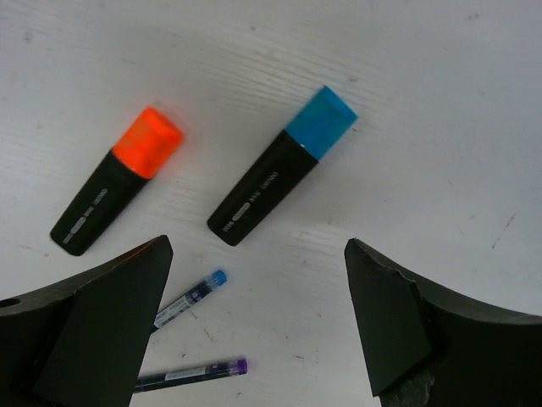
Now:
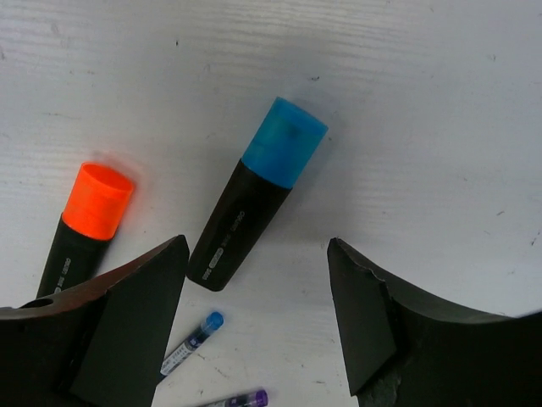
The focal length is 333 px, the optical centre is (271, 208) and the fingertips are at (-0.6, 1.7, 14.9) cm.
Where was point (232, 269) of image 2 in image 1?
[250, 226]
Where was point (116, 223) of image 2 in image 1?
[158, 165]
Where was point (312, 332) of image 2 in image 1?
[304, 305]
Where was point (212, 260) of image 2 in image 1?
[237, 213]
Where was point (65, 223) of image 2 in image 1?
[113, 155]
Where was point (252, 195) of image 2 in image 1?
[288, 159]
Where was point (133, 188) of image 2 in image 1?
[180, 139]
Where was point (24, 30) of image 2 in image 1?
out of view
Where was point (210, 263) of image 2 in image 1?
[234, 216]
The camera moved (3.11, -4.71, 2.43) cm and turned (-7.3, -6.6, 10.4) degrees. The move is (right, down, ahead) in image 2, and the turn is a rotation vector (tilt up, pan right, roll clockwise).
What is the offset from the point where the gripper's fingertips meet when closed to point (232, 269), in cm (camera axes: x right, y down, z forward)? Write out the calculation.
Same point in image 1: (250, 226)
Lens distortion: small
With the camera's turn undone = (250, 226) rotated by (7.3, 6.6, -10.4) degrees = (288, 184)
Shift in y = 184 - 269 = -85 px
Pixels from centre = 184 - 208 = -24 px
Depth = (focal length * move down - pixels from centre * move ahead) / shift = (333 * (-4.71) - (-24) * 2.43) / (-85) = (-1568.43 - (-58.32)) / (-85) = -1510.11 / (-85) = 17.8 cm
Right of the camera = (x - centre x) * depth / focal length = (232 - 271) * 17.8 / 333 = -2.1 cm
Down from the camera = (y - centre y) * depth / focal length = (269 - 208) * 17.8 / 333 = 3.3 cm
From the fingertips = (right, down, depth) - fingertips = (-2.1, 3.3, 17.8) - (-0.6, 1.7, 14.9) = (-1.5, 1.6, 2.9) cm
If I closed now, would that point be between the fingertips? no
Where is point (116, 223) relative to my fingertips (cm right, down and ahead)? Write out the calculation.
Same point in image 1: (158, 165)
Lens distortion: small
With the camera's turn undone = (158, 165) rotated by (7.3, 6.6, -10.4) degrees = (188, 141)
Shift in y = 141 - 223 = -82 px
Pixels from centre = 141 - 208 = -67 px
Depth = (focal length * move down - pixels from centre * move ahead) / shift = (333 * (-4.71) - (-67) * 2.43) / (-82) = (-1568.43 - (-162.81)) / (-82) = -1405.62 / (-82) = 17.1 cm
Right of the camera = (x - centre x) * depth / focal length = (116 - 271) * 17.1 / 333 = -8.0 cm
Down from the camera = (y - centre y) * depth / focal length = (223 - 208) * 17.1 / 333 = 0.8 cm
From the fingertips = (right, down, depth) - fingertips = (-8.0, 0.8, 17.1) - (-0.6, 1.7, 14.9) = (-7.4, -0.9, 2.2) cm
If I closed now, would that point be between the fingertips? no
